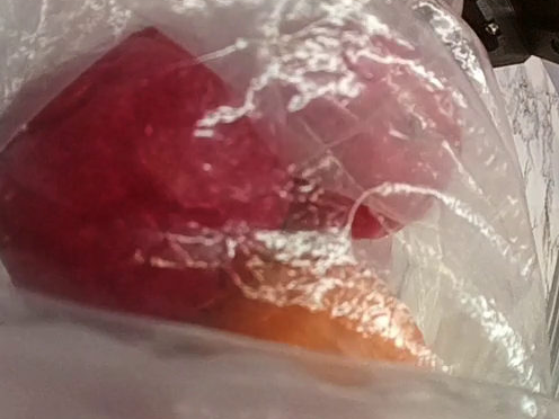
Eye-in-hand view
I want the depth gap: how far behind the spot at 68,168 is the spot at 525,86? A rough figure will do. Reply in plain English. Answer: Subtracting the depth of the spot at 68,168 from that of the spot at 525,86 gives 257 mm.
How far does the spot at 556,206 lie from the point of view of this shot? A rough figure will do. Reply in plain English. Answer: By my estimate, the spot at 556,206 is 330 mm from the camera.
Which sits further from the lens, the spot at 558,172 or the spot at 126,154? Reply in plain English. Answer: Of the spot at 126,154 and the spot at 558,172, the one with the larger depth is the spot at 558,172.
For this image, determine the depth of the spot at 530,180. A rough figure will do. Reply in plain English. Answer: Relative to the camera, the spot at 530,180 sits at a depth of 296 mm.
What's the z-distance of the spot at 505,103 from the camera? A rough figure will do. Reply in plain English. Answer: From the lens, the spot at 505,103 is about 299 mm away.
